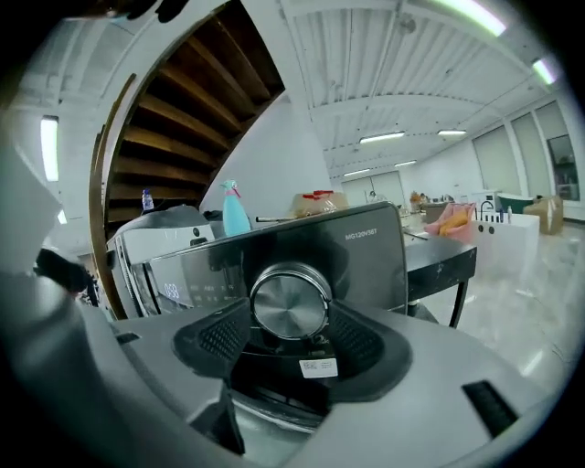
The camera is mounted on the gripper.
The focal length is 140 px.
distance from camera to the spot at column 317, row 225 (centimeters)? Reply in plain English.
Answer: The estimated depth of the spot at column 317, row 225 from the camera is 10.9 centimeters.
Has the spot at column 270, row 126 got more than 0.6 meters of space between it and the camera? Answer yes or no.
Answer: Yes
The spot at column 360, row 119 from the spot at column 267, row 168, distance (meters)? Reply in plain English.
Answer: Going straight from the spot at column 360, row 119 to the spot at column 267, row 168 covers 2.704 meters.
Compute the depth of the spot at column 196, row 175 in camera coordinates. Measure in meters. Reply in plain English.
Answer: Seen from the camera, the spot at column 196, row 175 lies at a depth of 1.498 meters.
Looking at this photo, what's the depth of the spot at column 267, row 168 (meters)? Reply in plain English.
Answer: From the lens, the spot at column 267, row 168 is about 1.638 meters away.
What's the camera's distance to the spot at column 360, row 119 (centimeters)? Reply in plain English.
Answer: In camera coordinates, the spot at column 360, row 119 has a depth of 242.8 centimeters.
